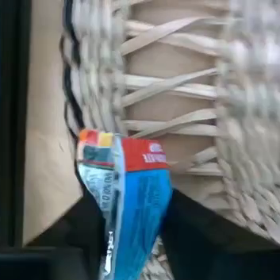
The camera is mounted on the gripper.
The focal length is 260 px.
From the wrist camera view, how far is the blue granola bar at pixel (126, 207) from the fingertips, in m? 0.032 meters
